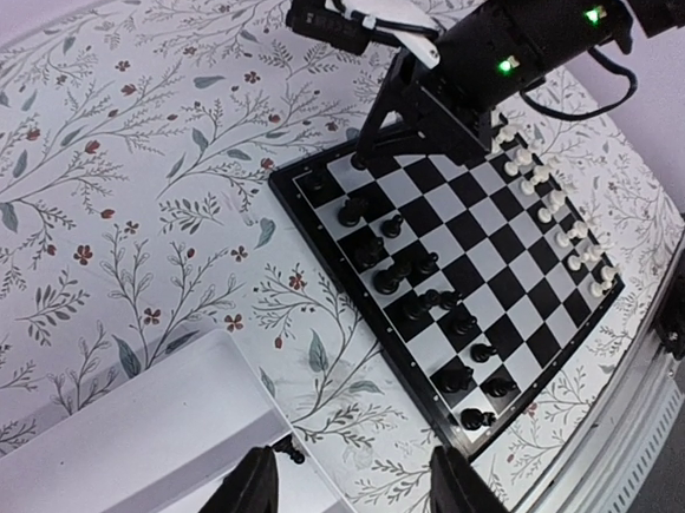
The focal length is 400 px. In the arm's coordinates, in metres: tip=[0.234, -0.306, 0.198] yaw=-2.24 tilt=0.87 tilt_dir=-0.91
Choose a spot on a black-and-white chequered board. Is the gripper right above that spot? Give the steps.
Black-and-white chequered board: pixel (534, 306)
Where the gripper would land: (282, 435)
Gap right in the picture ≈ 0.218 m
Gap up in the picture ≈ 0.105 m
Picture right, in the arm's axes = (cos(yaw), sin(yaw)) = (cos(-2.24), sin(-2.24)) = (-0.620, -0.784)
Picture up, in the arm's axes = (-sin(yaw), cos(yaw)) = (0.784, -0.620)
Move = gap right * picture right + gap up * picture up = 0.218 * (-0.620, -0.784) + 0.105 * (0.784, -0.620) = (-0.053, -0.236) m
New position = tip + move = (0.234, -0.306) + (-0.053, -0.236) = (0.181, -0.542) m
Distance to move = sqrt((-0.053)^2 + (-0.236)^2) = 0.242 m
Lined up (within 0.02 m)? 0.242 >= 0.02, so no
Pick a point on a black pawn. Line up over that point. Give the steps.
Black pawn: pixel (473, 418)
Where the gripper would land: (282, 435)
Gap right in the picture ≈ 0.139 m
Gap up in the picture ≈ 0.009 m
Picture right, in the arm's axes = (cos(yaw), sin(yaw)) = (cos(-2.24), sin(-2.24)) = (-0.620, -0.784)
Picture up, in the arm's axes = (-sin(yaw), cos(yaw)) = (0.784, -0.620)
Move = gap right * picture right + gap up * picture up = 0.139 * (-0.620, -0.784) + 0.009 * (0.784, -0.620) = (-0.079, -0.115) m
New position = tip + move = (0.234, -0.306) + (-0.079, -0.115) = (0.155, -0.421) m
Distance to move = sqrt((-0.079)^2 + (-0.115)^2) = 0.140 m
Lined up to begin with (within 0.02 m)? 0.140 >= 0.02, so no
